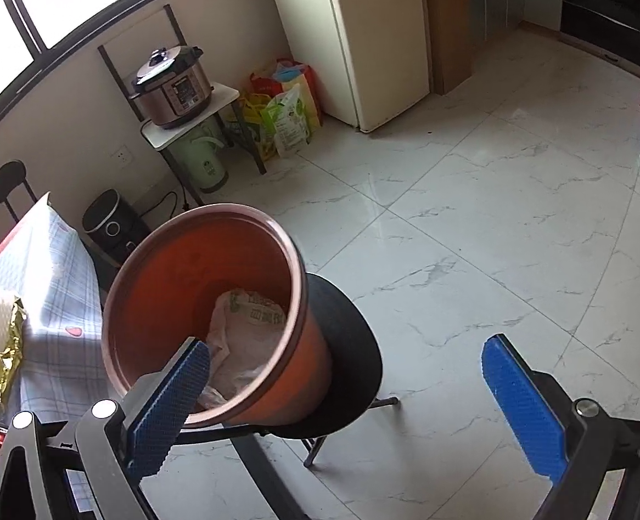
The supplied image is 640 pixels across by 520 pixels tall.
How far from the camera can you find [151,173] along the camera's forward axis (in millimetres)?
1525

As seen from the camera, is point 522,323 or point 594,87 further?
point 594,87

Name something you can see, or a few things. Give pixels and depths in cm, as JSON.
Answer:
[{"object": "black stool seat", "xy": [351, 360], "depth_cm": 53.0}, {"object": "bin", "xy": [208, 310], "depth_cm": 48.6}]

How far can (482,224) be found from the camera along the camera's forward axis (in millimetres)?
1090

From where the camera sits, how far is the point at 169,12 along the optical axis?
42.18 inches

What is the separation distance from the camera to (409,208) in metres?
1.21

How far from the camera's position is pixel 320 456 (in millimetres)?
830

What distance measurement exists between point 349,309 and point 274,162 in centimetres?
114.4

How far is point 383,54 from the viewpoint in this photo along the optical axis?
1209 millimetres

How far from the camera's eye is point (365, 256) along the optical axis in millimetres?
1146

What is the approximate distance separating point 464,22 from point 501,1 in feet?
2.72

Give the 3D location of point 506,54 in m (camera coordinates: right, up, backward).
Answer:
(1.226, 1.360, -1.684)

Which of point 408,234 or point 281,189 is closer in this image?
point 408,234

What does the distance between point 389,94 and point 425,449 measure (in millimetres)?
1403

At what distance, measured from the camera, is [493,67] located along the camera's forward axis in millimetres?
1622

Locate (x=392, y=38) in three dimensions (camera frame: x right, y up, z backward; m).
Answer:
(0.291, 0.930, -1.179)

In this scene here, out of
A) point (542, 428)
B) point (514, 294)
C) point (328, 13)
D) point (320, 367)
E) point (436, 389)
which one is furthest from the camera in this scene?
point (328, 13)

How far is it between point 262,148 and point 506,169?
1.09m
